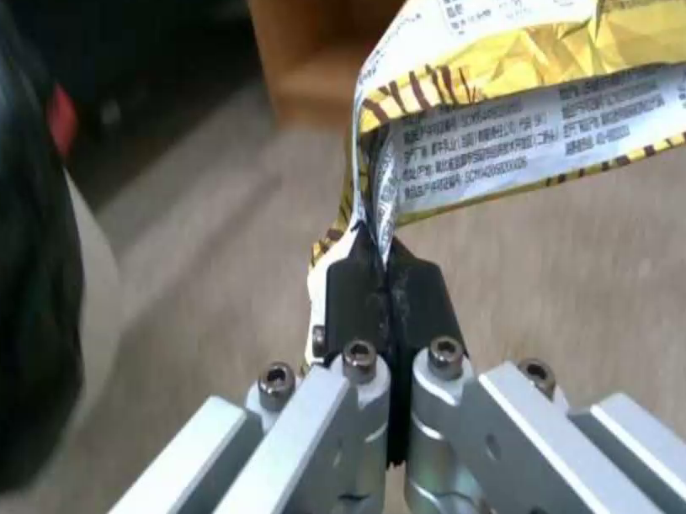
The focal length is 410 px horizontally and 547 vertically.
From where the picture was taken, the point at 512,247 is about 51.0 cm away.
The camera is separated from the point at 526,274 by 48.0 cm.
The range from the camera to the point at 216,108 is 97.7 cm.
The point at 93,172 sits 90.4 cm from the camera.
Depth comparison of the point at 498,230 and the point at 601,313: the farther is the point at 498,230.
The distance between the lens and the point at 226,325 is 53.1 cm.
